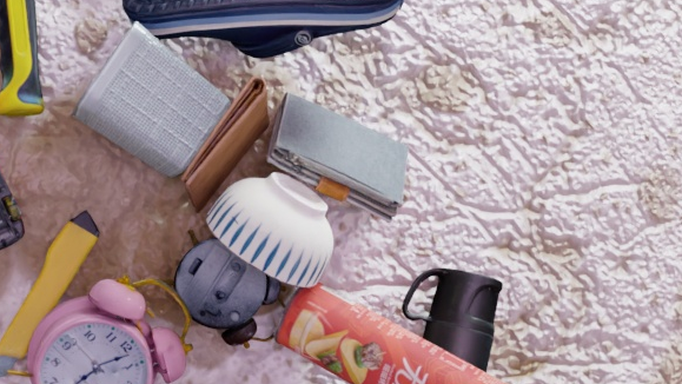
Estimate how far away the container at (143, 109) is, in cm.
96.4
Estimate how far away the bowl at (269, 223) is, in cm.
95.7
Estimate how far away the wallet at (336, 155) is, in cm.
99.7
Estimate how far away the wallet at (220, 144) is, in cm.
96.7
